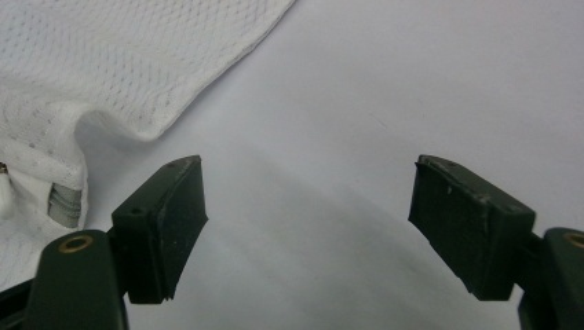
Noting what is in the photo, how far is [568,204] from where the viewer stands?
12.8 centimetres

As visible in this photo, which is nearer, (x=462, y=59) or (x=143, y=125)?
(x=143, y=125)

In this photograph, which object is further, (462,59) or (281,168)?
(462,59)

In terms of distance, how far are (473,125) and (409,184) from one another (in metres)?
0.047

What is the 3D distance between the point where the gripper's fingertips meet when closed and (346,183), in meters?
0.030

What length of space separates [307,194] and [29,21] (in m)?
0.201

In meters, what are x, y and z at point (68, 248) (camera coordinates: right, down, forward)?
(-0.047, 0.017, 0.062)

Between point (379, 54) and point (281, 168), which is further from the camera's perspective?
point (379, 54)

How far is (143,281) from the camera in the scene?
67mm

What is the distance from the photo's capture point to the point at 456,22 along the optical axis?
0.569ft

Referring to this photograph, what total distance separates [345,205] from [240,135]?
0.062 m

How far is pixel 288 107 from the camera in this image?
0.514 feet

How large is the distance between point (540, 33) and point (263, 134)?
0.166 m

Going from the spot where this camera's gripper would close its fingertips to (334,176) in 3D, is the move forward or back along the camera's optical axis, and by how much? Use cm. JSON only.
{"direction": "forward", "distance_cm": 2.7}

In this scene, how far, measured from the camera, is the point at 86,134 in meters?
0.152

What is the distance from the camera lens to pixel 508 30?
16.9cm

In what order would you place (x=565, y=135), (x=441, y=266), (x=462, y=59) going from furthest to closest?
(x=462, y=59) > (x=565, y=135) > (x=441, y=266)

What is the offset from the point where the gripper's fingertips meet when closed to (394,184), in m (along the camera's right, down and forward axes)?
(0.038, 0.003, 0.023)

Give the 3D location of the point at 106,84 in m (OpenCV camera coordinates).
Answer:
(-0.096, -0.042, 0.155)

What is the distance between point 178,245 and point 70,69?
0.144 meters

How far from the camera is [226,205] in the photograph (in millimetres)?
136

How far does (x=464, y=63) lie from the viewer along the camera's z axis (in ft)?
0.533

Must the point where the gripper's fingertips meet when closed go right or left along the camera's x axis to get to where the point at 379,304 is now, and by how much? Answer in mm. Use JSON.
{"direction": "right", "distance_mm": 25}

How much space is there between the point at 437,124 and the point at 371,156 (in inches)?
1.51

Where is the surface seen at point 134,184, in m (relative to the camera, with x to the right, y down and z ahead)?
(-0.074, 0.010, 0.139)

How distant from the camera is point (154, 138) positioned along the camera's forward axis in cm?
13.5

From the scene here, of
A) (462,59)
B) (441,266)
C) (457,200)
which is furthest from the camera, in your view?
(462,59)
